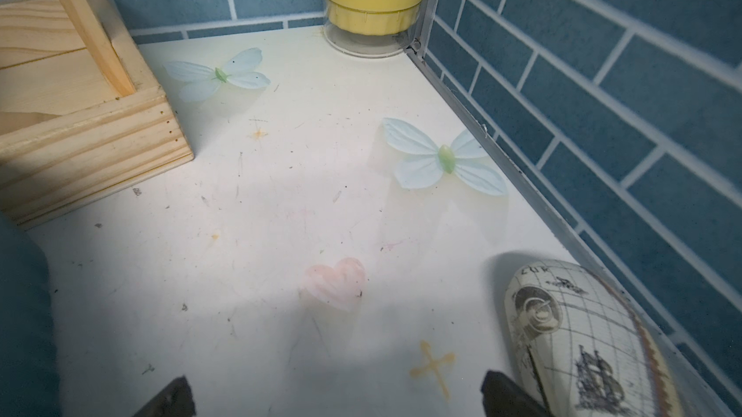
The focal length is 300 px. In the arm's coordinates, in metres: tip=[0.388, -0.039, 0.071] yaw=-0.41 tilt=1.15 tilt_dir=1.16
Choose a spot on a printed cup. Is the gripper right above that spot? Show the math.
Printed cup: at (588, 365)
Going straight down, the gripper lands at: (330, 416)
Error right in the image ≈ 0.109 m
Error up in the image ≈ 0.015 m
Image right, in the arm's axes = (cos(yaw), sin(yaw)) = (cos(-0.41), sin(-0.41)) = (0.917, -0.399)
Image up, in the arm's axes = (-sin(yaw), cos(yaw)) = (0.399, 0.917)
Move = error right × image right + error up × image up = 0.109 × (0.917, -0.399) + 0.015 × (0.399, 0.917) = (0.106, -0.030) m
Goal = tip + move = (0.388, -0.039) + (0.106, -0.030) = (0.494, -0.069) m
Length of the move = √(0.106² + (-0.030)²) = 0.110 m
Lined up (within 0.02 m)? 0.110 ≥ 0.02, so no
